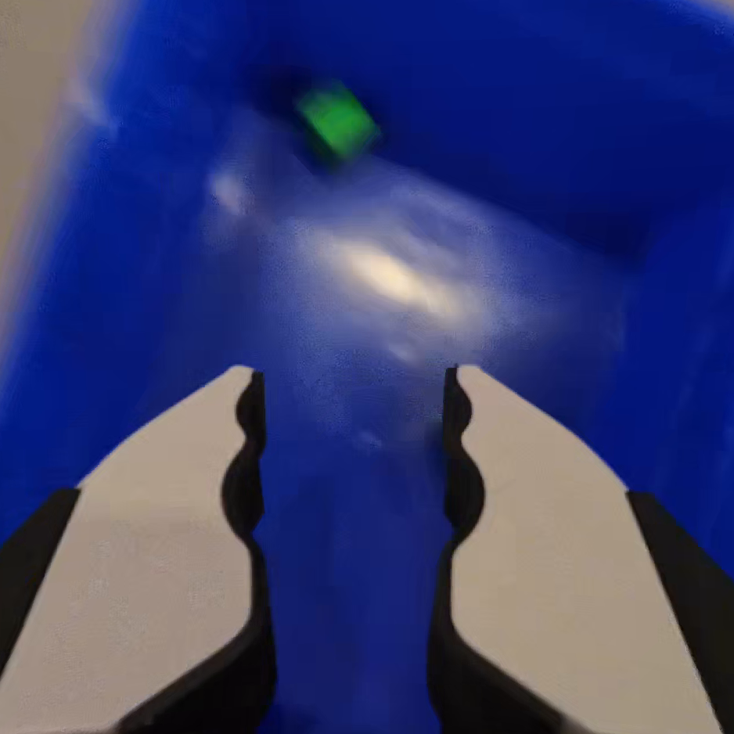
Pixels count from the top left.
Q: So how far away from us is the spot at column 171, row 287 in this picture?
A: 24.6 centimetres
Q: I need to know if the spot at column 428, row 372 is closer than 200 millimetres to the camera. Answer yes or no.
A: no
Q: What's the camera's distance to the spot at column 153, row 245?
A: 21.8 centimetres
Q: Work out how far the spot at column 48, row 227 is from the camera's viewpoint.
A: 15.6 centimetres
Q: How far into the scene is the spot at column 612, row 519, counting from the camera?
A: 8.7 centimetres
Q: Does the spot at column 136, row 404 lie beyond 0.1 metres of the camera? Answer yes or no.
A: yes
